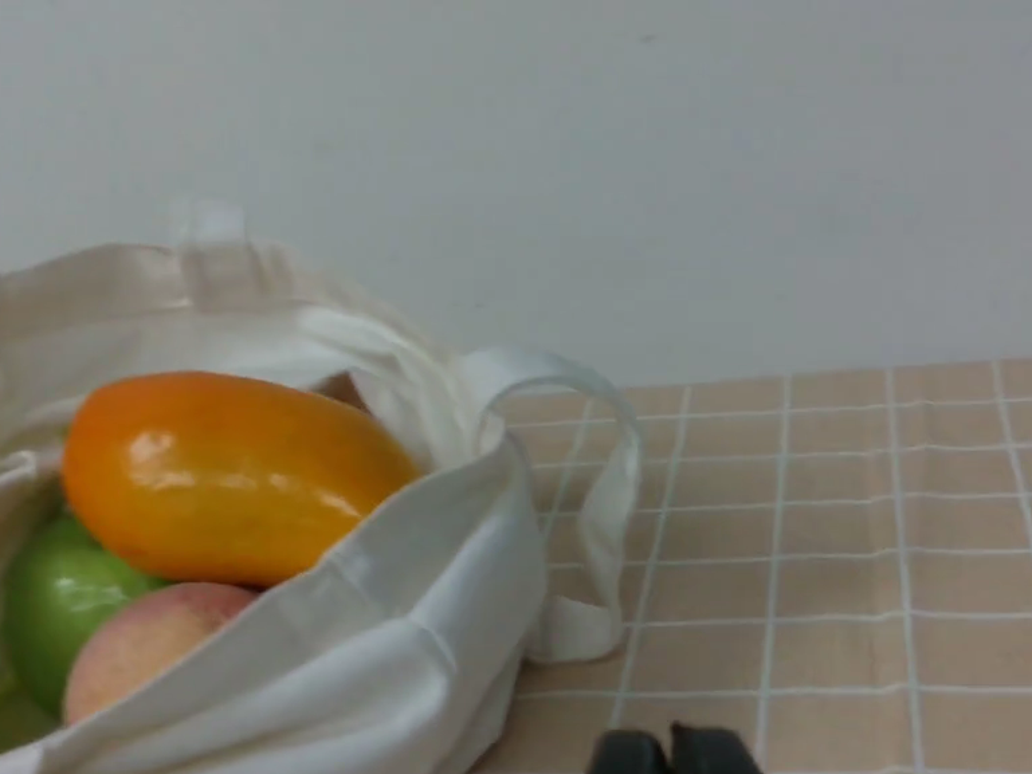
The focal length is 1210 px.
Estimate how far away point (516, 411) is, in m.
0.561
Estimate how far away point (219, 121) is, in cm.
52.6
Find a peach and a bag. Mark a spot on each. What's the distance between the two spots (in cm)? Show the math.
Peach: at (164, 625), depth ~ 33.1 cm
Bag: at (295, 746), depth ~ 30.1 cm
Difference in the image plane ~ 5.1 cm
Depth difference = 33.1 - 30.1 = 3.0 cm
Straight-line distance = sqrt(difference in the image plane**2 + depth difference**2) = sqrt(5.1**2 + 3.0**2) = 5.9 cm
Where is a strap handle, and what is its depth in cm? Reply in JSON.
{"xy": [498, 370], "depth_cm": 36.0}
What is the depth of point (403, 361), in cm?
39.7
